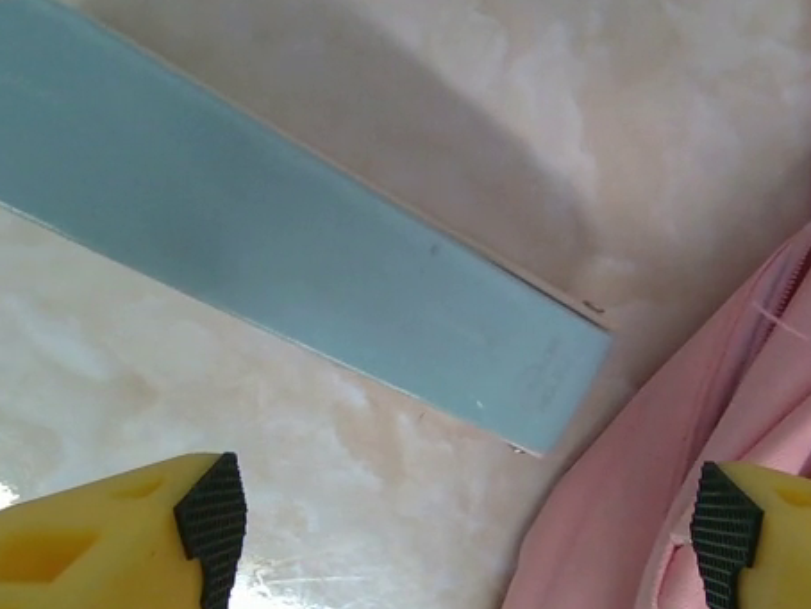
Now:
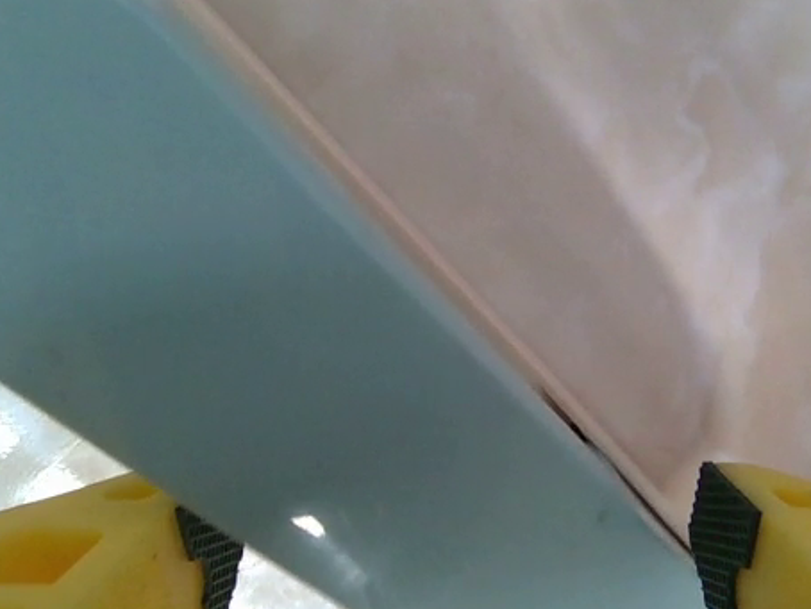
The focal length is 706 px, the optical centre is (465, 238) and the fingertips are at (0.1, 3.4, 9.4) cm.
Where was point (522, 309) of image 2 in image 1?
[404, 183]
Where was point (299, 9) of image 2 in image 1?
[175, 16]
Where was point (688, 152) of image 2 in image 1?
[490, 37]
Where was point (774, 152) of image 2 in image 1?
[557, 19]
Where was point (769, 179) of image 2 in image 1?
[560, 40]
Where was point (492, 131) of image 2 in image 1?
[339, 62]
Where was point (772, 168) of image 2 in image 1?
[560, 31]
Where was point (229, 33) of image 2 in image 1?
[133, 44]
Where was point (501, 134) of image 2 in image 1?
[346, 63]
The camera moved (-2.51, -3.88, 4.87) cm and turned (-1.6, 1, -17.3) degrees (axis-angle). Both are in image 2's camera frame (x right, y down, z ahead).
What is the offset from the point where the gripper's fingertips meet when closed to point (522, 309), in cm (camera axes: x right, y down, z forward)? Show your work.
In image 1: (404, 183)
Lens distortion: small
Corrected for the turn = (404, 183) rotated by (1.6, -1, 17.3) degrees = (414, 146)
Parallax in y = 146 - 309 = -163 px
Pixels from centre = 146 - 238 = -92 px
Depth = (focal length * move down - pixels from centre * move ahead) / parallax = (706 * (-3.88) - (-92) * 4.87) / (-163) = (-2739.28 - (-448.04)) / (-163) = -2291.24 / (-163) = 14.1 cm
Right of the camera = (x - centre x) * depth / focal length = (522 - 465) * 14.1 / 706 = 1.1 cm
Down from the camera = (y - centre y) * depth / focal length = (309 - 238) * 14.1 / 706 = 1.4 cm
Offset = (right, down, depth) - fingertips = (1.1, 1.4, 14.1) - (0.1, 3.4, 9.4) = (1.0, -2.0, 4.7) cm
Between the fingers? no
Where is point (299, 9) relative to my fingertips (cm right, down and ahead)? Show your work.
In image 1: (175, 16)
Lens distortion: small
Corrected for the turn = (175, 16) rotated by (1.6, -1, 17.3) degrees = (241, -87)
Parallax in y = -87 - 9 = -96 px
Pixels from centre = -87 - 238 = -325 px
Depth = (focal length * move down - pixels from centre * move ahead) / parallax = (706 * (-3.88) - (-325) * 4.87) / (-96) = (-2739.28 - (-1582.75)) / (-96) = -1156.53 / (-96) = 12.0 cm
Right of the camera = (x - centre x) * depth / focal length = (299 - 465) * 12.0 / 706 = -2.8 cm
Down from the camera = (y - centre y) * depth / focal length = (9 - 238) * 12.0 / 706 = -3.9 cm
Offset = (right, down, depth) - fingertips = (-2.8, -3.9, 12.0) - (0.1, 3.4, 9.4) = (-2.9, -7.3, 2.6) cm
Between the fingers? no
